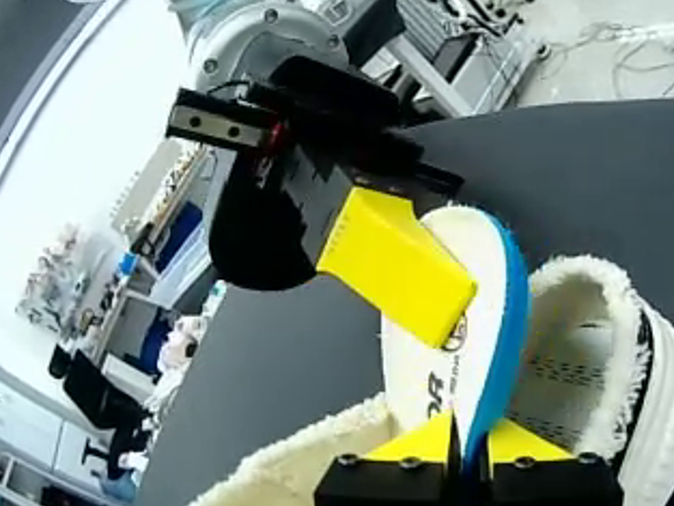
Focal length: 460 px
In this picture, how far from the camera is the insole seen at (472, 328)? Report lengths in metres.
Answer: 0.105 m, roughly.
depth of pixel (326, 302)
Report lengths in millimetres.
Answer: I'd say 364 mm.
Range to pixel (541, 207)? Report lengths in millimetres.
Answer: Depth: 219 mm.
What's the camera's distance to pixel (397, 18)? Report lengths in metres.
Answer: Its depth is about 1.247 m.
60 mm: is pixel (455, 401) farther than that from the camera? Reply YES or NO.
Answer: YES
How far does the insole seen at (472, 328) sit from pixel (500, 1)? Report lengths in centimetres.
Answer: About 292.4 cm, straight-line.
